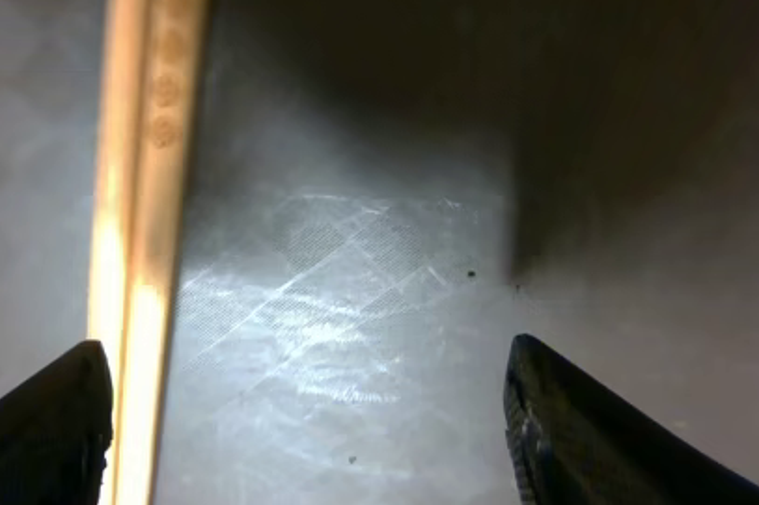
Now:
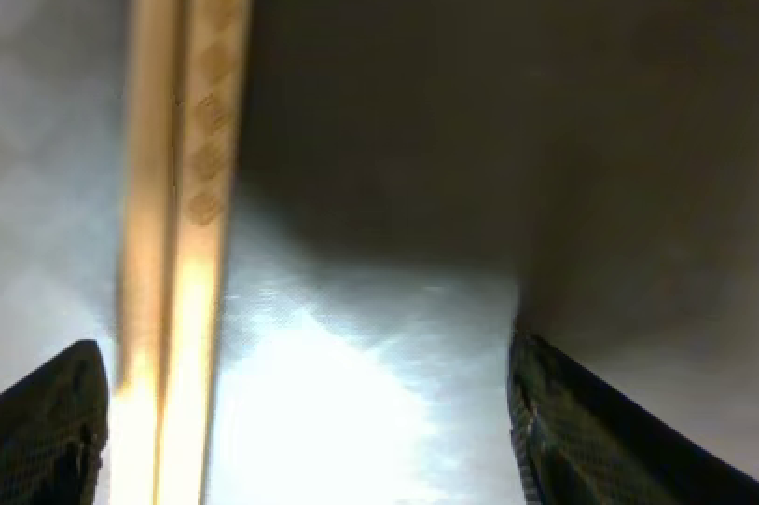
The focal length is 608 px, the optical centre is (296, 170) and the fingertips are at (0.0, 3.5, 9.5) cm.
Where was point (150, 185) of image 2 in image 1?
[120, 107]
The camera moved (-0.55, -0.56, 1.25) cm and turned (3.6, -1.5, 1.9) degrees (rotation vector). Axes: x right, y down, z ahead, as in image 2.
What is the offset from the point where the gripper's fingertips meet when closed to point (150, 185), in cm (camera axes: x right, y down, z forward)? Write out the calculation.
In image 1: (120, 107)
Lens distortion: small
With the camera's turn undone = (120, 107) rotated by (-3.6, 1.5, -1.9) degrees = (136, 151)
Shift in y = 151 − 185 = -34 px
Pixels from centre = 151 − 170 = -19 px
Depth = (focal length × move down − pixels from centre × move ahead) / shift = (608 × (-0.56) − (-19) × 1.25) / (-34) = (-340.48 − (-23.75)) / (-34) = -316.73 / (-34) = 9.3 cm
Right of the camera = (x − centre x) × depth / focal length = (150 − 296) × 9.3 / 608 = -2.2 cm
Down from the camera = (y − centre y) × depth / focal length = (185 − 170) × 9.3 / 608 = 0.2 cm
From the fingertips = (right, down, depth) − fingertips = (-2.2, 0.2, 9.3) − (0.0, 3.5, 9.5) = (-2.2, -3.3, -0.2) cm
Between the fingers? no
